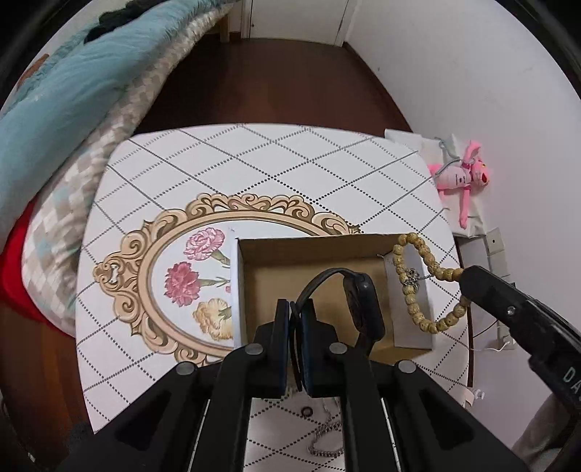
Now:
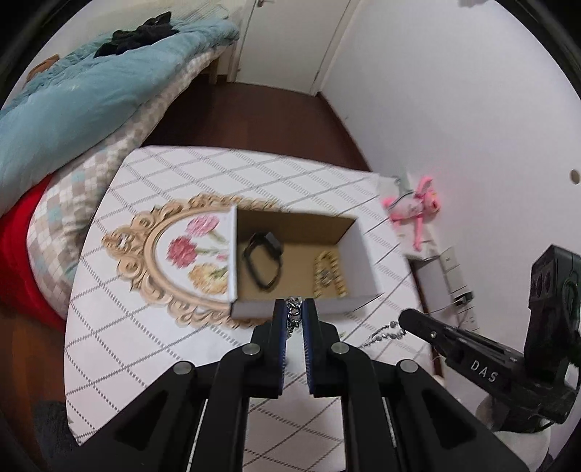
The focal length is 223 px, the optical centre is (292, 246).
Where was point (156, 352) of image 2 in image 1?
hidden
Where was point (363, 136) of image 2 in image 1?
[399, 90]
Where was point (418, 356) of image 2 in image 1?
[455, 384]
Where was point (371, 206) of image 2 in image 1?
[424, 194]
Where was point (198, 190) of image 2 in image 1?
[198, 190]
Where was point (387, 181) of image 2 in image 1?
[430, 143]
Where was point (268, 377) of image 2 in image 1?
on the gripper
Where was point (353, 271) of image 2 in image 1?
[401, 302]
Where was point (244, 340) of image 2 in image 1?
hidden
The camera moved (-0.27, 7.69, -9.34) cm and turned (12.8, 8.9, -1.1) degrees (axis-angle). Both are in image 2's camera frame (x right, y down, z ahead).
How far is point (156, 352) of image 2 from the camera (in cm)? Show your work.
Same point in image 1: hidden, so can't triangulate
Depth by eye: about 20.2 cm
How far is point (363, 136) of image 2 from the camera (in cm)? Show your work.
Same point in image 1: (399, 90)
Lens distortion: too large to triangulate
Depth by eye: about 130.2 cm
